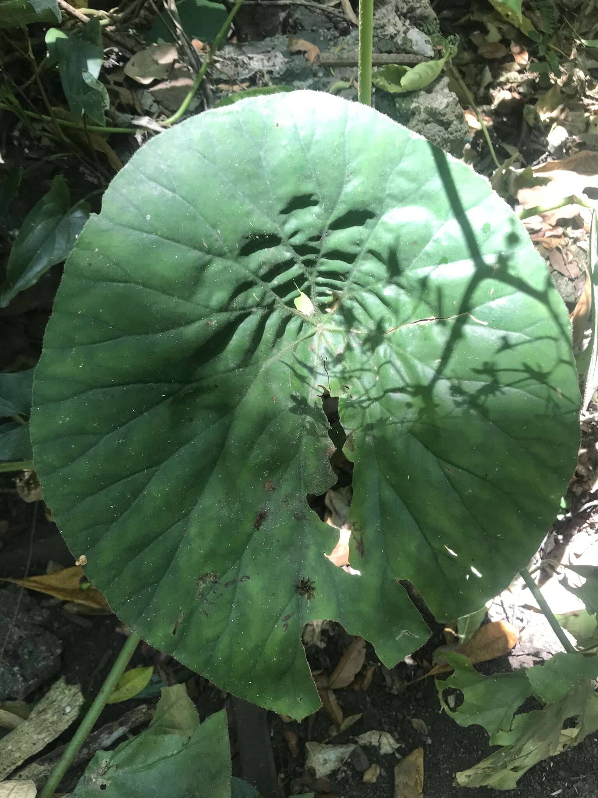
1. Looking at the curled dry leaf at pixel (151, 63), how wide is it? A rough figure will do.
2 centimetres
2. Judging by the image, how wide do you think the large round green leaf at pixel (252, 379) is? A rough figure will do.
24 centimetres
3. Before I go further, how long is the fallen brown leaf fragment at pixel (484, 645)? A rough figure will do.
6 centimetres
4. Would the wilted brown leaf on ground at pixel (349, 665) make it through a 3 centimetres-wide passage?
yes
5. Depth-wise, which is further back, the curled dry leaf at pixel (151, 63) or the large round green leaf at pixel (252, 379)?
the curled dry leaf
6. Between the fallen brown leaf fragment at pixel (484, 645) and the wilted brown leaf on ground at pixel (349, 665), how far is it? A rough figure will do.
7 centimetres
